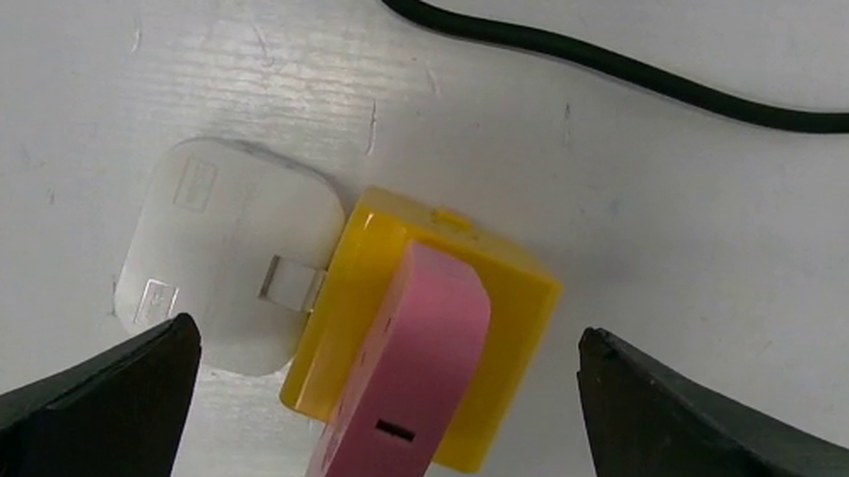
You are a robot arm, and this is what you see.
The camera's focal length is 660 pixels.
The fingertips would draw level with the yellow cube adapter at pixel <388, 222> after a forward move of three centimetres.
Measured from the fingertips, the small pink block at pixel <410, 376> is four centimetres away.
